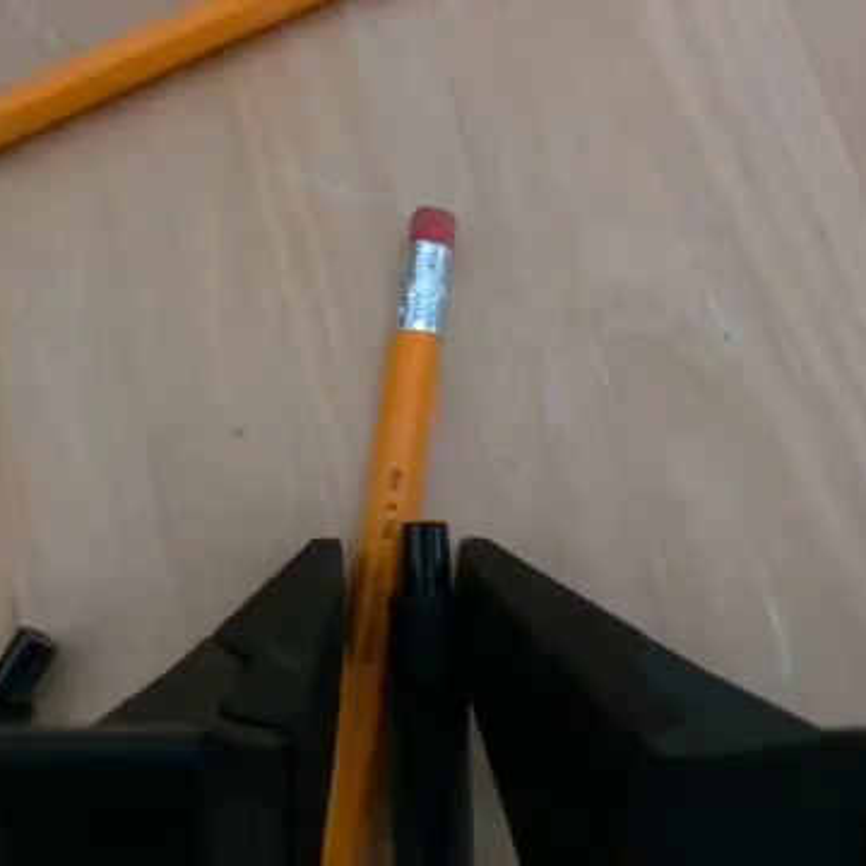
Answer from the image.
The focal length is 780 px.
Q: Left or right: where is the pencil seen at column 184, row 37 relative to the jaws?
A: left
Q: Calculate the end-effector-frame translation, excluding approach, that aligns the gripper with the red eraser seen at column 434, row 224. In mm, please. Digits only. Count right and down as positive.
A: 6, -45
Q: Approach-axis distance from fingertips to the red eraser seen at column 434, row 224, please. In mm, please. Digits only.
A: 21
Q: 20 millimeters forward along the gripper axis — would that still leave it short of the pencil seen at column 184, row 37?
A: Yep
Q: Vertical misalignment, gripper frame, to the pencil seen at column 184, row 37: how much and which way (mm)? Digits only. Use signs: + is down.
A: -72
